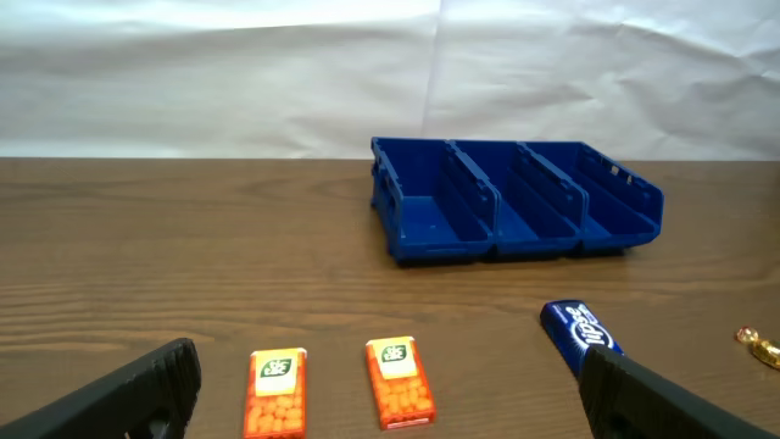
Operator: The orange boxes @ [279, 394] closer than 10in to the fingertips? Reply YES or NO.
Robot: YES
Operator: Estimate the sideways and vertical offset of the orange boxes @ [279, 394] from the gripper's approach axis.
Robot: left 2.9in / down 5.5in
